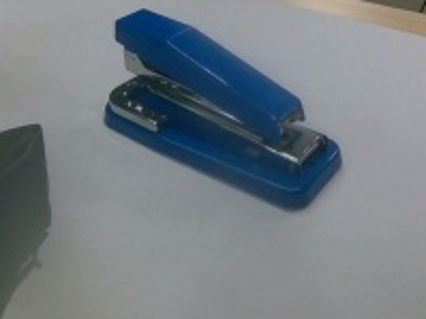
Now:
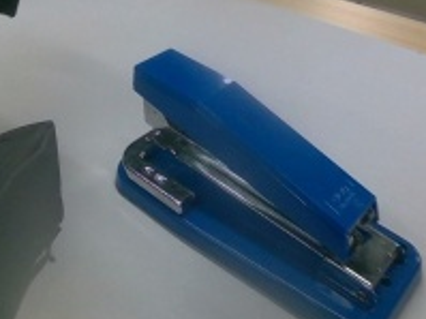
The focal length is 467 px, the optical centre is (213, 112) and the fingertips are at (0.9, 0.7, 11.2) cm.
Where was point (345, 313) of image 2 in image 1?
[279, 182]
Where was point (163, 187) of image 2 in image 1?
[142, 114]
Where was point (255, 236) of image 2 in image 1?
[214, 140]
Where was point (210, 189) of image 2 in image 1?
[180, 113]
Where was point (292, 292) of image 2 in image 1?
[242, 175]
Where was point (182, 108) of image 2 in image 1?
[153, 48]
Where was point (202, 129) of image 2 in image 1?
[169, 62]
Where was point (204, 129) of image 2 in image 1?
[170, 62]
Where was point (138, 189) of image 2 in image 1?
[121, 120]
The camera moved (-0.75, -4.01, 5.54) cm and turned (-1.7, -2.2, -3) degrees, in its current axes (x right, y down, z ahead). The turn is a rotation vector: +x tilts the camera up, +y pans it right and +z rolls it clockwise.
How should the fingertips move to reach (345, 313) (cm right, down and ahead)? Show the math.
In image 1: (279, 182)
Lens distortion: small
Corrected for the turn = (279, 182) rotated by (1.7, 2.2, 3) degrees = (294, 172)
Shift in y = 172 - 313 = -141 px
Pixels from centre = 172 - 112 = 60 px
Depth = (focal length * move down - pixels from centre * move ahead) / shift = (467 * (-4.01) - 60 * 5.54) / (-141) = (-1872.67 - 332.4) / (-141) = -2205.07 / (-141) = 15.6 cm
Right of the camera = (x - centre x) * depth / focal length = (345 - 213) * 15.6 / 467 = 4.4 cm
Down from the camera = (y - centre y) * depth / focal length = (313 - 112) * 15.6 / 467 = 6.7 cm
From the fingertips = (right, down, depth) - fingertips = (4.4, 6.7, 15.6) - (0.9, 0.7, 11.2) = (3.5, 6.0, 4.4) cm
Between the fingers? no
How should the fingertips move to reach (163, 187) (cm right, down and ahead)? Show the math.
In image 1: (142, 114)
Lens distortion: small
Corrected for the turn = (142, 114) rotated by (1.7, 2.2, 3) degrees = (161, 97)
Shift in y = 97 - 187 = -90 px
Pixels from centre = 97 - 112 = -15 px
Depth = (focal length * move down - pixels from centre * move ahead) / shift = (467 * (-4.01) - (-15) * 5.54) / (-90) = (-1872.67 - (-83.1)) / (-90) = -1789.57 / (-90) = 19.9 cm
Right of the camera = (x - centre x) * depth / focal length = (163 - 213) * 19.9 / 467 = -2.1 cm
Down from the camera = (y - centre y) * depth / focal length = (187 - 112) * 19.9 / 467 = 3.2 cm
From the fingertips = (right, down, depth) - fingertips = (-2.1, 3.2, 19.9) - (0.9, 0.7, 11.2) = (-3.0, 2.5, 8.7) cm
Between the fingers? no
